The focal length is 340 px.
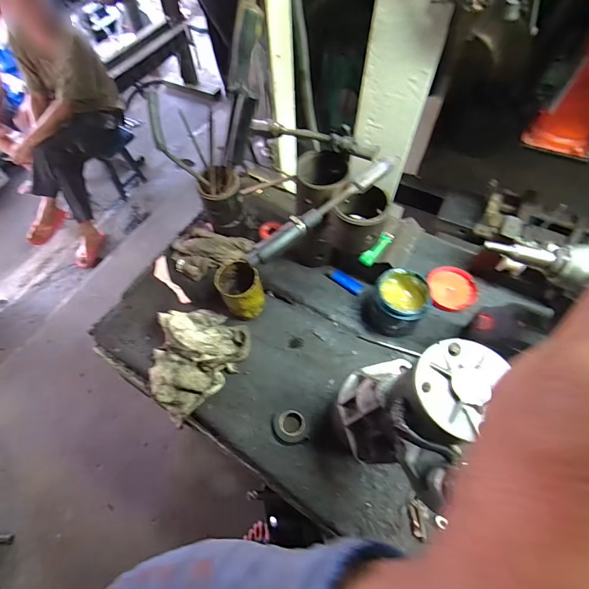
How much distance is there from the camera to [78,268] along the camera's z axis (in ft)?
7.056

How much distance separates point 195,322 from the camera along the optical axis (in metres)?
0.648

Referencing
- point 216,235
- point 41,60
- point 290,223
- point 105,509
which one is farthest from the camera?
point 41,60

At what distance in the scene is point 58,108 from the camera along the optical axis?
5.235ft

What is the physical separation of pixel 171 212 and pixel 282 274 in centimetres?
159.1

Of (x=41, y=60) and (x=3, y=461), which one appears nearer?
(x=3, y=461)

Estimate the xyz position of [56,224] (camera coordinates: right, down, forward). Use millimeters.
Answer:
(-1494, -443, 2019)

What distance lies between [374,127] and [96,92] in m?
1.674

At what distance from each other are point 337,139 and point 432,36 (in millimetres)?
270

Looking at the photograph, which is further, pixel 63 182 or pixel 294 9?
pixel 63 182

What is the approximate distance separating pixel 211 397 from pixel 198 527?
978 mm

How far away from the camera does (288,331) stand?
68.3cm

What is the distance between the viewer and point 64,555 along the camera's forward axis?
4.020ft

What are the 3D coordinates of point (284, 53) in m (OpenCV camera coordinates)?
(-0.018, -0.401, 0.552)

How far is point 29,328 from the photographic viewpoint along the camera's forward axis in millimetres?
1979

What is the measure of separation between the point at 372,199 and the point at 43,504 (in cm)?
163.4

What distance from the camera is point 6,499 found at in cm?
131.5

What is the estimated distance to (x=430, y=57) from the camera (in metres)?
0.622

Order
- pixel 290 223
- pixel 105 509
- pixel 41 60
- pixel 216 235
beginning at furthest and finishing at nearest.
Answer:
pixel 41 60
pixel 105 509
pixel 216 235
pixel 290 223

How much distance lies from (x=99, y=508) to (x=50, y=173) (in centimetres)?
165.3

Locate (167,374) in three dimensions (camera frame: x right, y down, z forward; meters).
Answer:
(-0.233, 0.144, 0.620)

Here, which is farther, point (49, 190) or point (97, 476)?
point (49, 190)

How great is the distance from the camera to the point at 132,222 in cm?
230.1
